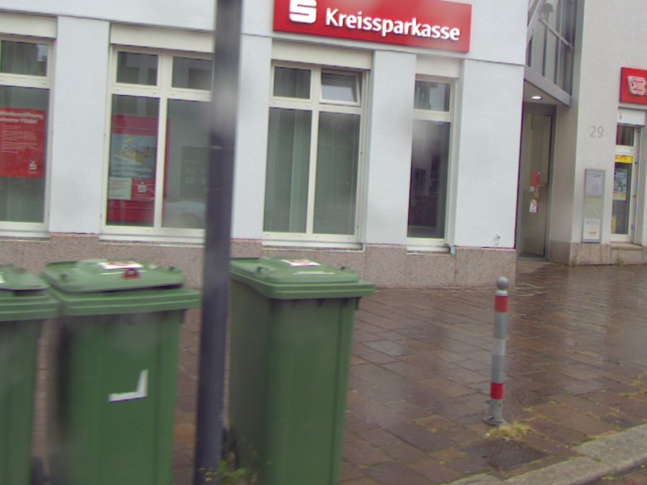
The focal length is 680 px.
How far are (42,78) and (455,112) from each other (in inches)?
225

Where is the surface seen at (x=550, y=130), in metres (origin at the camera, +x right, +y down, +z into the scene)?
(4.54, -2.20, 14.30)

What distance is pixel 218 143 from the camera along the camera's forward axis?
3102 mm

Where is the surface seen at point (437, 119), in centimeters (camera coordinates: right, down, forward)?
(165, -174, 1020)

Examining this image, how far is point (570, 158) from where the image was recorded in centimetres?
1389

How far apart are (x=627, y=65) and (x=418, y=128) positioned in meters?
6.26

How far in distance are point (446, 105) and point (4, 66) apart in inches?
241

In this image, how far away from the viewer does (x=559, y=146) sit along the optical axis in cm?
1414

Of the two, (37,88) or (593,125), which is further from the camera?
(593,125)

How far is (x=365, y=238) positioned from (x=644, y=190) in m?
7.81

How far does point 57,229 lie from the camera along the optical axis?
8.18 meters

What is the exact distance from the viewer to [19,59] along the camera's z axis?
331 inches

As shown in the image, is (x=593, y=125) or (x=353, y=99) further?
(x=593, y=125)

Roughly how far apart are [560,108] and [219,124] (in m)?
12.3

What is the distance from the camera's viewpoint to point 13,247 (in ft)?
26.3

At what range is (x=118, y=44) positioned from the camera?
8.46 metres

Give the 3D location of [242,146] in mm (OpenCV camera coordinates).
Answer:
(-1079, -1221, 8894)

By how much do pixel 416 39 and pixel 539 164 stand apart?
6.18 m

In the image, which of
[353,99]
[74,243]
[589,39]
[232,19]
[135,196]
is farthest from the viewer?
[589,39]

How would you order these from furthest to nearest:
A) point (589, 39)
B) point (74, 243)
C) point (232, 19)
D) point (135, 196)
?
1. point (589, 39)
2. point (135, 196)
3. point (74, 243)
4. point (232, 19)

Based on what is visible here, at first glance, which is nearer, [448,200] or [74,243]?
[74,243]

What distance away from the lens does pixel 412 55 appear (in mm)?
9695

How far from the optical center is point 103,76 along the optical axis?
839 centimetres
